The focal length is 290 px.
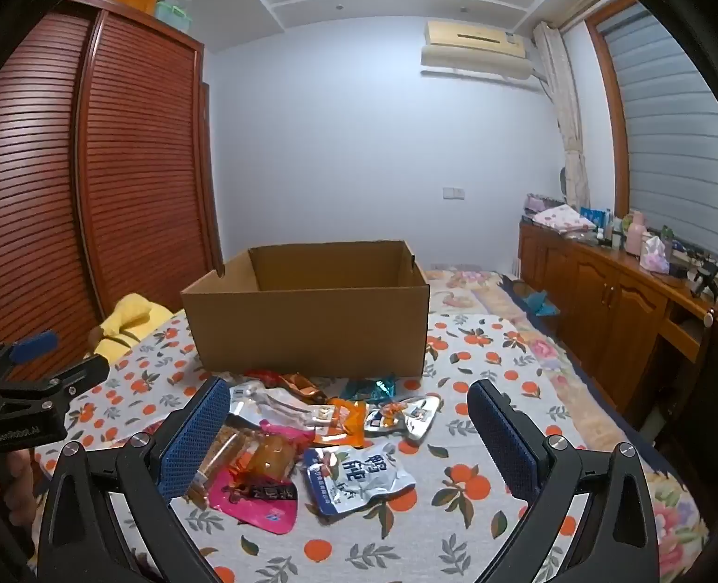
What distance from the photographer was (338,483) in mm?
200

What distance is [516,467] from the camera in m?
0.064

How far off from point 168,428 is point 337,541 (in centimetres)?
17.9

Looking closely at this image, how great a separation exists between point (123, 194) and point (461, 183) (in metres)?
2.117

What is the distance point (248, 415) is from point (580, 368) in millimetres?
944

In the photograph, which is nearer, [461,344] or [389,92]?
[461,344]

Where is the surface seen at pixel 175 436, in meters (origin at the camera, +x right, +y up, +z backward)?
(-0.053, -0.042, -0.063)

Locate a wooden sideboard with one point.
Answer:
[608, 309]

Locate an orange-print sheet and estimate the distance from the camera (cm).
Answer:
(477, 515), 16.6 cm

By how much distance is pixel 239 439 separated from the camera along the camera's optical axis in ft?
0.776

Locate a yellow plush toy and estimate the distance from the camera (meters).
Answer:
(123, 323), 0.583 meters

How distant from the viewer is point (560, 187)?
188.4cm

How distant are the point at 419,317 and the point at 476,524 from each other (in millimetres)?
222

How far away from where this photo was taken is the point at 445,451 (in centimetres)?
23.7

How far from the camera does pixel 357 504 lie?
18.6cm

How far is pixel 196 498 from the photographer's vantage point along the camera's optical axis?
0.580ft

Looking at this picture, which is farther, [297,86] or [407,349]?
[297,86]

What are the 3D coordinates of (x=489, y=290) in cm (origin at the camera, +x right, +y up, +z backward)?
(64.0, 0.8, -131.4)

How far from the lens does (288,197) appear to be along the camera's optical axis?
213.6 cm

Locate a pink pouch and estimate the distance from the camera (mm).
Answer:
[256,494], 189 mm

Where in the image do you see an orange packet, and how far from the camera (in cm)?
(342, 419), 27.1 cm

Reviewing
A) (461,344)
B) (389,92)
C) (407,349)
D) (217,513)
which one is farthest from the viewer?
(389,92)

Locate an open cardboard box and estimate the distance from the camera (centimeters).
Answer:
(310, 328), 32.5 centimeters
